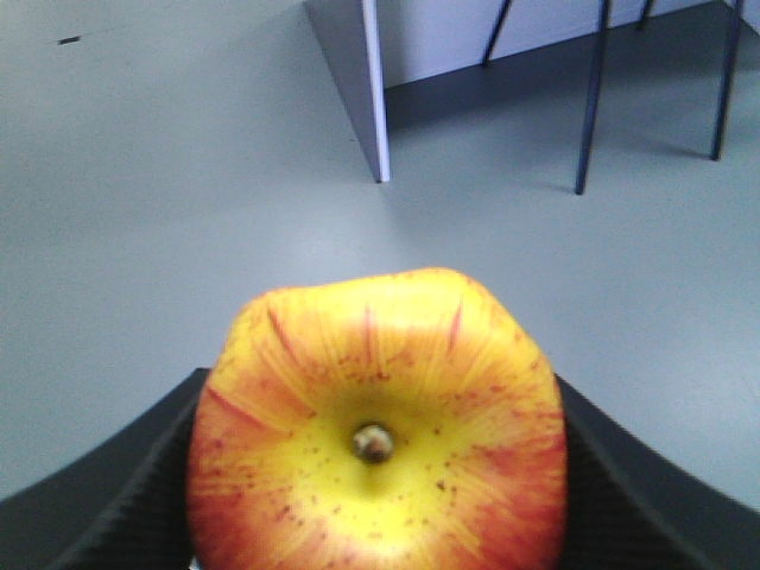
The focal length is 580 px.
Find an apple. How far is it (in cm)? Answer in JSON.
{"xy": [378, 428], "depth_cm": 9.0}
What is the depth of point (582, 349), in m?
1.20
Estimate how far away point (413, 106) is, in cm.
160.6
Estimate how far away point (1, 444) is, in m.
1.19
